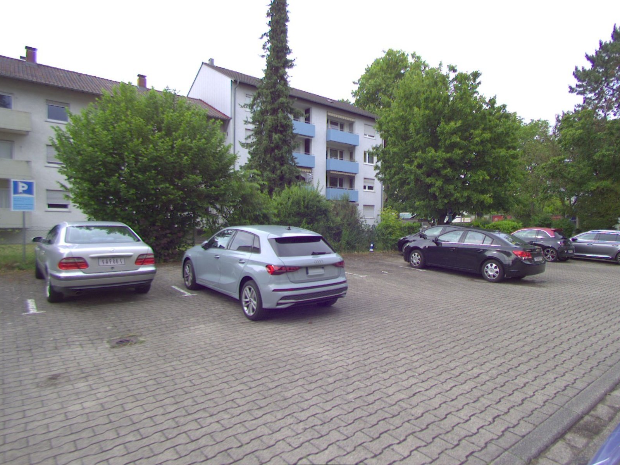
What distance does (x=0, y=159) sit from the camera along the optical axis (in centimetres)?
2263

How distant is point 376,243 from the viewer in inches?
731

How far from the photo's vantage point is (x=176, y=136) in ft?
37.5

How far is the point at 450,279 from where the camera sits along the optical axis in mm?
10563

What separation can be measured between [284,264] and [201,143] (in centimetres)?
674

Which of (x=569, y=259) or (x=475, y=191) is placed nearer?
(x=569, y=259)

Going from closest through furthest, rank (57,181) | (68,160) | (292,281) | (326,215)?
(292,281), (57,181), (68,160), (326,215)

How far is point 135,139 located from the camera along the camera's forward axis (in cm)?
1099

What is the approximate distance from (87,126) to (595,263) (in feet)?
64.6

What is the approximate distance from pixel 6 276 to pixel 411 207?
18.6 metres

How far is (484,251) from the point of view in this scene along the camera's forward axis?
1098 cm

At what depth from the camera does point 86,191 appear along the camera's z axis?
10.8 metres

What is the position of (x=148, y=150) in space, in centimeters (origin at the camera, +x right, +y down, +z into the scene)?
(-442, -215, 1073)

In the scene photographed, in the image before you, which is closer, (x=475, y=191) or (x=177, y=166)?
(x=177, y=166)

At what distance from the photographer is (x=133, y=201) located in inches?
443

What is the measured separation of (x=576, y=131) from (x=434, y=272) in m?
20.4

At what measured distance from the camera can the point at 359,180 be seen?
130 ft

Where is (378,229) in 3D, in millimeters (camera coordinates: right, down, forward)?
(3504, -162, 19419)

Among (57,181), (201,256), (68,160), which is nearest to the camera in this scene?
(201,256)

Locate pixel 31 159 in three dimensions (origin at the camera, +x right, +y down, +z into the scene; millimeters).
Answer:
(-17311, -4384, 24690)

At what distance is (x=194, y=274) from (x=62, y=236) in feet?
7.88

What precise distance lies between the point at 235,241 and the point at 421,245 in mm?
7709

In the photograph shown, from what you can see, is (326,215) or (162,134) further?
(326,215)
